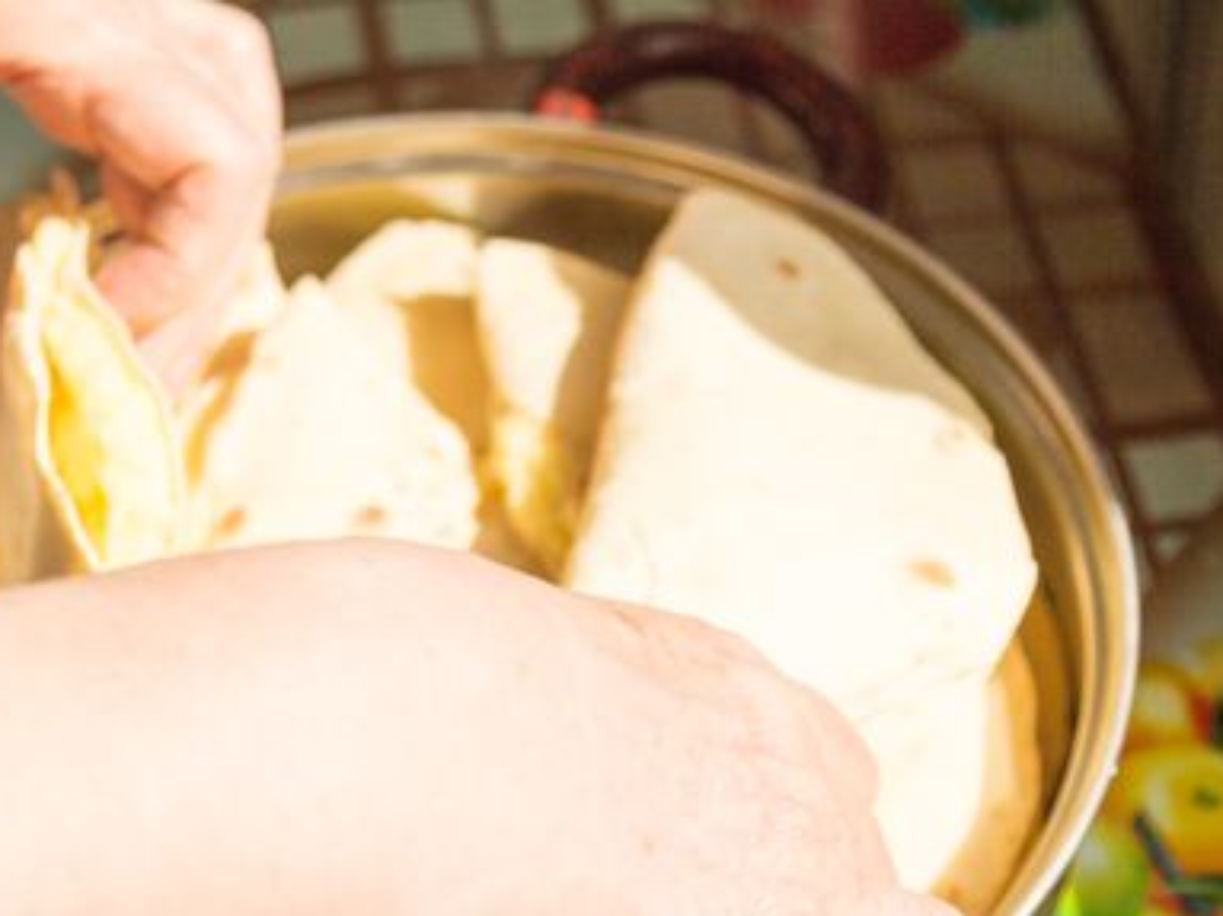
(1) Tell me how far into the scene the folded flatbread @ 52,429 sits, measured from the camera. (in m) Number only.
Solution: 0.646
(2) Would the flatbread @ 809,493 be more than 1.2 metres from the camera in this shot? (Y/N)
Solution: N
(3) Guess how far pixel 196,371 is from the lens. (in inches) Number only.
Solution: 28.2
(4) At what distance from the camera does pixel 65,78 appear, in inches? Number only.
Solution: 25.7
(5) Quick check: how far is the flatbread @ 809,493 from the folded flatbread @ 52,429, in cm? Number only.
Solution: 16.4
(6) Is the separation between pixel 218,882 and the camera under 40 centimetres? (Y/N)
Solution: N
